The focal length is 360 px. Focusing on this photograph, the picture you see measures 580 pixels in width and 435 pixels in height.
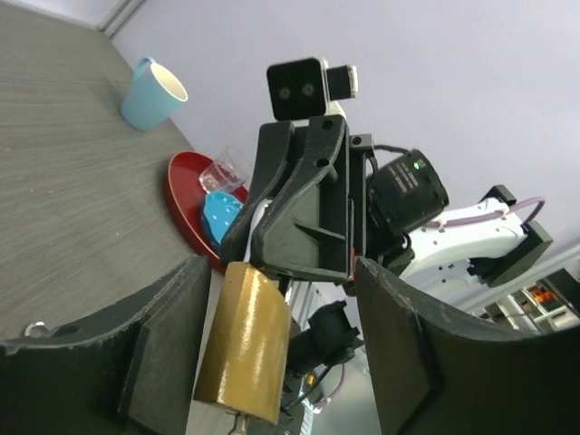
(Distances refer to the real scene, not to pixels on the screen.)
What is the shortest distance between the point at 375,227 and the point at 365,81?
1.735ft

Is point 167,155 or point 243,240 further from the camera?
point 167,155

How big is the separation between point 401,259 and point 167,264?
0.335m

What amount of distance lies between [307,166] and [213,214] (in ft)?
1.685

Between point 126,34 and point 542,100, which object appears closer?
point 542,100

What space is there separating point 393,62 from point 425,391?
76.4 centimetres

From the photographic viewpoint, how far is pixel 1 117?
423 millimetres

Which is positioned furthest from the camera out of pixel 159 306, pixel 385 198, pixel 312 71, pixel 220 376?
pixel 385 198

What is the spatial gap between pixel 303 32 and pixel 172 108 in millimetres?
323

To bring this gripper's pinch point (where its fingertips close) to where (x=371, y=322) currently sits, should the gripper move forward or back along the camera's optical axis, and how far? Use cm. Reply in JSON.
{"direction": "back", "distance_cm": 2.8}

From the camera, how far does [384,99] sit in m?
0.748

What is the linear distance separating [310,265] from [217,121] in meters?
0.719

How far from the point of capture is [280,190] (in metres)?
0.175

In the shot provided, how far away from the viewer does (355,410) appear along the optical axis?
72.1 cm

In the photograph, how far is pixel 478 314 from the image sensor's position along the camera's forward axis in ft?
2.646

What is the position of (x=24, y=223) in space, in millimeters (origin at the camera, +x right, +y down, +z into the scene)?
(-281, 4, 370)

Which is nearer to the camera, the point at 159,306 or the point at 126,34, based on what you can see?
the point at 159,306

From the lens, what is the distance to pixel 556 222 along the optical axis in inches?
29.63

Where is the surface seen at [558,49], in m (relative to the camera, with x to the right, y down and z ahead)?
(0.506, -0.321, 0.666)

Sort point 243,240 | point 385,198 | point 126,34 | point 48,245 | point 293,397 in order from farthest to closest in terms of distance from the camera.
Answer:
1. point 126,34
2. point 293,397
3. point 48,245
4. point 385,198
5. point 243,240

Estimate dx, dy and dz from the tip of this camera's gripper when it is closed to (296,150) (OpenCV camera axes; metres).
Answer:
(0.007, -0.060, 0.067)

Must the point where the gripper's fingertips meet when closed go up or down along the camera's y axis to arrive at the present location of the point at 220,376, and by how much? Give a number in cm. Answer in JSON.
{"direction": "down", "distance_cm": 3.3}

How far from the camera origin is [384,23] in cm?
70.9

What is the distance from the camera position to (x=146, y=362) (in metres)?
0.081

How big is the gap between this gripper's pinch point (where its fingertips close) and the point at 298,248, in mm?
21

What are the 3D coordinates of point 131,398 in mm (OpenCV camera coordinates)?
(-33, 37, 73)

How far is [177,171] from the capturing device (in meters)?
0.681
